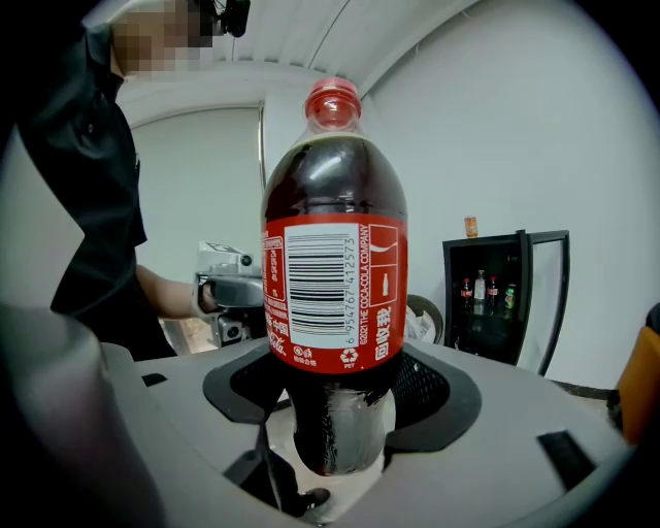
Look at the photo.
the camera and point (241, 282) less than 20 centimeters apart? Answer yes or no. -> Yes.
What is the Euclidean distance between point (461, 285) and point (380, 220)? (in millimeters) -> 924
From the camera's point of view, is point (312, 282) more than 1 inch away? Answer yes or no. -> Yes.
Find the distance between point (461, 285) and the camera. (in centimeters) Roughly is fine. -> 69
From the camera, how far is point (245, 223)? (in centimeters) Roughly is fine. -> 93
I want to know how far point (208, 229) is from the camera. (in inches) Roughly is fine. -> 32
